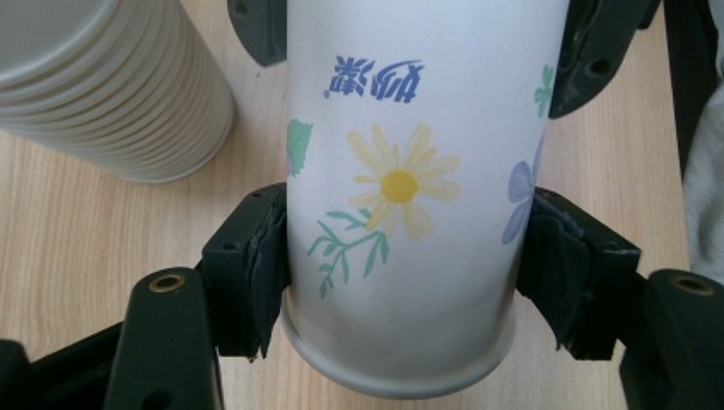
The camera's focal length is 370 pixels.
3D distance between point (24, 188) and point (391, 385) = 20 cm
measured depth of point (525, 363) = 17 cm
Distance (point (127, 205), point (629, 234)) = 25 cm
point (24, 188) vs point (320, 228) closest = point (320, 228)
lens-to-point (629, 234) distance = 18 cm
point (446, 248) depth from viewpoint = 6 cm
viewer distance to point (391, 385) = 7 cm
